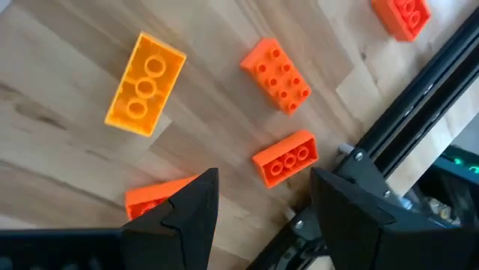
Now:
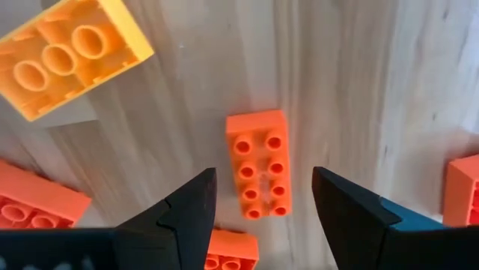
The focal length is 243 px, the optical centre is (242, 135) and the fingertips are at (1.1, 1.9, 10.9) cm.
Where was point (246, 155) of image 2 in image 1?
[267, 72]
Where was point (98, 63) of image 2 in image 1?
[164, 76]
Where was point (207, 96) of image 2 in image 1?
[222, 59]
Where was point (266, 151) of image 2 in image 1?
[275, 62]
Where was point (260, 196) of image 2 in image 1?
[288, 92]
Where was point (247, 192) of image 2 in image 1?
[281, 94]
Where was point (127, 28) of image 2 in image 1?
[166, 46]
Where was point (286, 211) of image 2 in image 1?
[308, 91]
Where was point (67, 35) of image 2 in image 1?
[143, 71]
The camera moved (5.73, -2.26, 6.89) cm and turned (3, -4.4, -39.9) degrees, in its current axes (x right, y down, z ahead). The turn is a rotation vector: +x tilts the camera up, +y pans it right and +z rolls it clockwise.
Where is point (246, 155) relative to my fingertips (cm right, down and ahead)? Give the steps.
Match in image 1: (267, 72)
Lens distortion: small
Without the rotation = (267, 72) rotated by (-3, 4.4, 39.9) degrees = (315, 121)
Disparity in x = 315 - 246 = 69 px
Pixels from centre = 315 - 242 = 73 px
Depth = (focal length · move right - pixels from centre · move ahead) / disparity = (243 · 5.73 - 73 · 6.89) / 69 = (1392.39 - 502.97) / 69 = 889.42 / 69 = 12.9 cm
Right of the camera = (x - centre x) · depth / focal length = (246 - 242) · 12.9 / 243 = 0.2 cm
Down from the camera = (y - centre y) · depth / focal length = (155 - 135) · 12.9 / 243 = 1.1 cm
Offset = (right, down, depth) - fingertips = (0.2, 1.1, 12.9) - (1.1, 1.9, 10.9) = (-0.9, -0.8, 2.0) cm
Between the fingers? no
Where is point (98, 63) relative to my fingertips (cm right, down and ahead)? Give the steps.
Match in image 1: (164, 76)
Lens distortion: small
Without the rotation = (164, 76) rotated by (-3, 4.4, 39.9) degrees = (233, 60)
Disparity in x = 233 - 98 = 135 px
Pixels from centre = 233 - 242 = -9 px
Depth = (focal length · move right - pixels from centre · move ahead) / disparity = (243 · 5.73 - (-9) · 6.89) / 135 = (1392.39 - (-62.01)) / 135 = 1454.4 / 135 = 10.8 cm
Right of the camera = (x - centre x) · depth / focal length = (98 - 242) · 10.8 / 243 = -6.4 cm
Down from the camera = (y - centre y) · depth / focal length = (63 - 135) · 10.8 / 243 = -3.2 cm
Offset = (right, down, depth) - fingertips = (-6.4, -3.2, 10.8) - (1.1, 1.9, 10.9) = (-7.5, -5.1, -0.1) cm
Between the fingers? no
